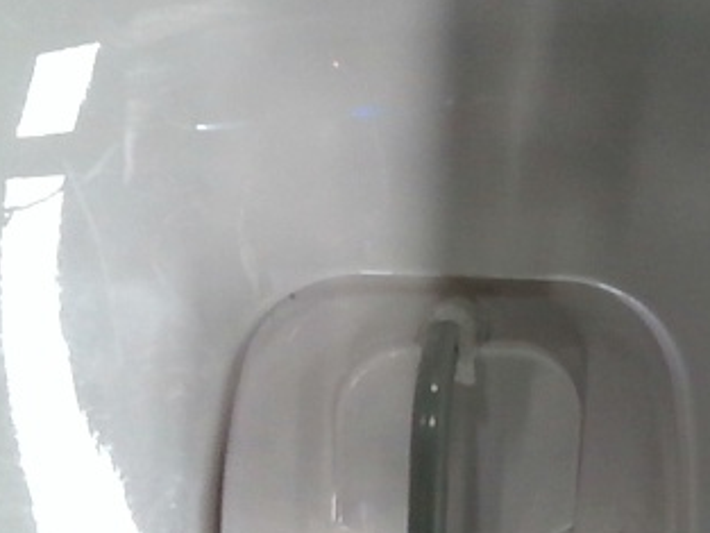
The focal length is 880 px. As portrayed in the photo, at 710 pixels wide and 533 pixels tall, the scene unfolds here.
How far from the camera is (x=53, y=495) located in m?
0.188

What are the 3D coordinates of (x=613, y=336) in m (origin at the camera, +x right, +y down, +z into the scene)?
(0.055, 0.015, 0.182)

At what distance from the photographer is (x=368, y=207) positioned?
17.9cm

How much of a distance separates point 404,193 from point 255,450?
62 millimetres

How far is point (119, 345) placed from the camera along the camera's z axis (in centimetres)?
18.6

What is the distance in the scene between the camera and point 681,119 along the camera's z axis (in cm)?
17.2

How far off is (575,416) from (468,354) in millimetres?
28

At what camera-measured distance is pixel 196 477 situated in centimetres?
18.8

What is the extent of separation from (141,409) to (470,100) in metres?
0.092

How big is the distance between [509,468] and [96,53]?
4.59 inches

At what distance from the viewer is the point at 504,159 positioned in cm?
17.5

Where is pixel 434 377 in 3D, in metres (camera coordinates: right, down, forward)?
(0.016, 0.022, 0.170)

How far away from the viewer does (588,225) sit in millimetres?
177

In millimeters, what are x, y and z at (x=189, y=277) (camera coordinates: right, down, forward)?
(-33, 2, 184)

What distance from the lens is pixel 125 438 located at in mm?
188

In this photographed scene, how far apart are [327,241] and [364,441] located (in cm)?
4.2

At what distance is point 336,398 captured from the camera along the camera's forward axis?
184 mm

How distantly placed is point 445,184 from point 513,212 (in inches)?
0.59
